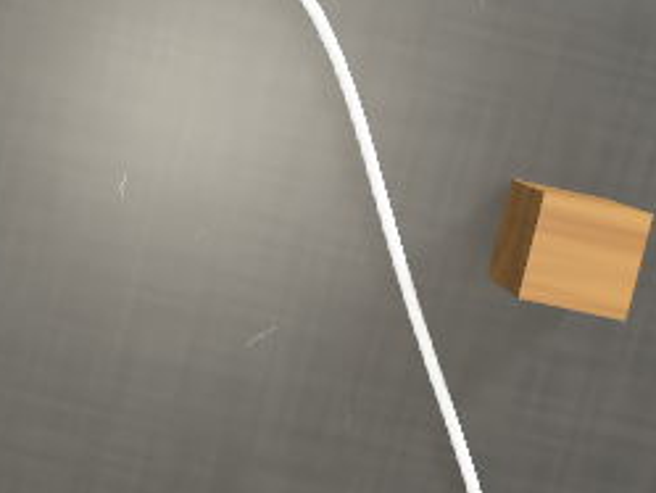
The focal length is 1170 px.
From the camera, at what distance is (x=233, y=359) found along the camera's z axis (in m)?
0.340

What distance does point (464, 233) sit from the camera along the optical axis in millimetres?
343

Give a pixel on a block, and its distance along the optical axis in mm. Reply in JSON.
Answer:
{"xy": [570, 249], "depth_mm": 318}

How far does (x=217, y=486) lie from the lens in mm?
346

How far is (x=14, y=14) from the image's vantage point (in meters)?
0.314
